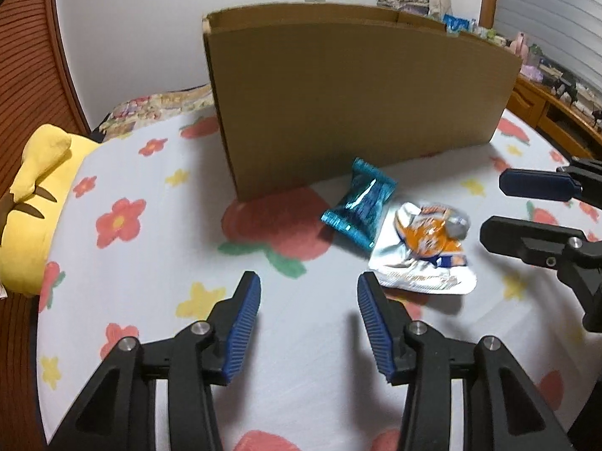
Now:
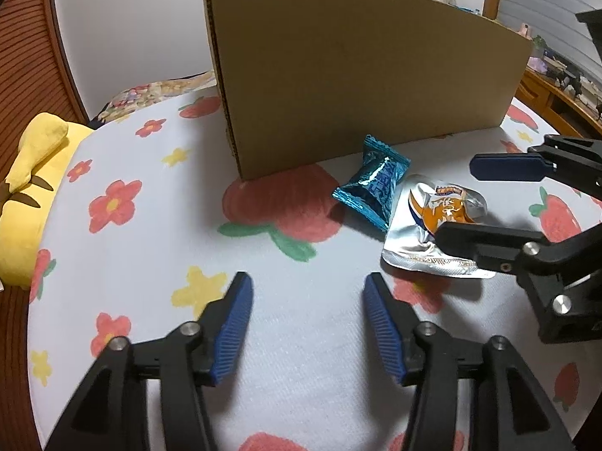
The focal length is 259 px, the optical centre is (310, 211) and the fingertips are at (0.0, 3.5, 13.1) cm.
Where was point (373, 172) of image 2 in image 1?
[360, 195]
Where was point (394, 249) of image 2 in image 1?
[378, 266]
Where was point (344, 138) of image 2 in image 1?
[334, 161]
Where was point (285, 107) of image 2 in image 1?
[277, 135]
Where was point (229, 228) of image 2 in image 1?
[228, 247]
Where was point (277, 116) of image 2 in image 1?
[270, 144]
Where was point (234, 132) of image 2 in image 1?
[231, 156]
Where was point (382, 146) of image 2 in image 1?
[369, 168]
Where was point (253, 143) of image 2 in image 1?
[249, 165]
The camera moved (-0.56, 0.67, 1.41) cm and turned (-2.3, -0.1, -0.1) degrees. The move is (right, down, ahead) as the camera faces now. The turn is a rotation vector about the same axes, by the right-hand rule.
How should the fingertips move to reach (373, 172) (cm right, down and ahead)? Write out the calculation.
Match in image 1: (360, 195)
Lens distortion: small
Without the rotation = (360, 195) rotated by (2.3, 0.1, 0.1) degrees = (361, 185)
Shift in y = 185 - 172 = 13 px
Pixels from centre = 185 - 211 = -26 px
Depth = (focal length × move down - pixels from centre × move ahead) / shift = (259 × 0.67 - (-26) × 1.41) / 13 = (173.53 - (-36.66)) / 13 = 210.19 / 13 = 16.2 cm
Right of the camera = (x - centre x) × depth / focal length = (373 - 310) × 16.2 / 259 = 3.9 cm
Down from the camera = (y - centre y) × depth / focal length = (172 - 211) × 16.2 / 259 = -2.4 cm
Offset = (right, down, depth) - fingertips = (3.9, -2.4, 16.2) - (0.0, 3.5, 13.1) = (3.9, -5.9, 3.1) cm
Between the fingers? no
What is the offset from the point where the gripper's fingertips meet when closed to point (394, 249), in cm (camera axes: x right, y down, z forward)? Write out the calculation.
Match in image 1: (378, 266)
Lens distortion: too large to triangulate
Depth ≈ 13.6 cm
Right of the camera ≈ 4.6 cm
Down from the camera ≈ 2.1 cm
Offset = (right, down, depth) - fingertips = (4.6, 2.1, 13.6) - (0.0, 3.5, 13.1) = (4.6, -1.4, 0.5) cm
Between the fingers? maybe
